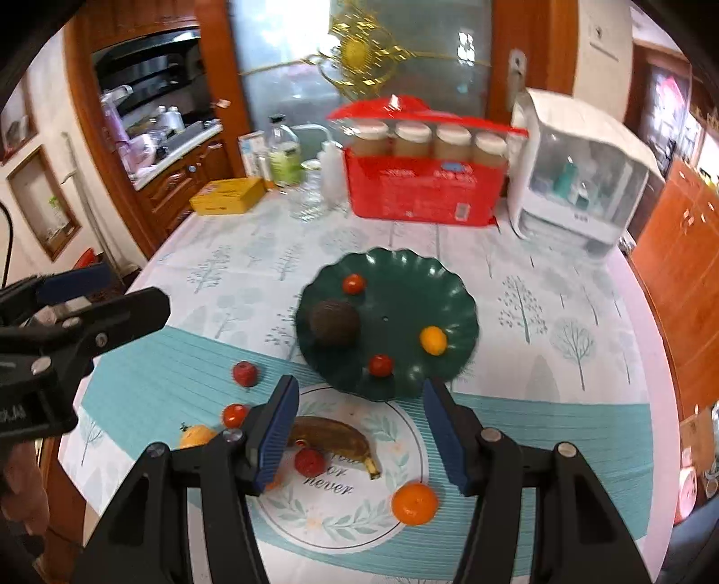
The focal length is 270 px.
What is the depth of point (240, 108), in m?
0.53
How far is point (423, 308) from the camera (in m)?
0.38
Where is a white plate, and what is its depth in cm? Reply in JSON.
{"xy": [359, 516], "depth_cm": 23.0}
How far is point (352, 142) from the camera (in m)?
0.40
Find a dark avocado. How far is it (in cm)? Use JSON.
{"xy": [334, 324], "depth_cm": 31.3}
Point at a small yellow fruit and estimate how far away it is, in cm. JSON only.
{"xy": [432, 339], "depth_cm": 32.3}
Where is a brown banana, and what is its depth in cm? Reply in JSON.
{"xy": [333, 438], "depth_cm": 25.9}
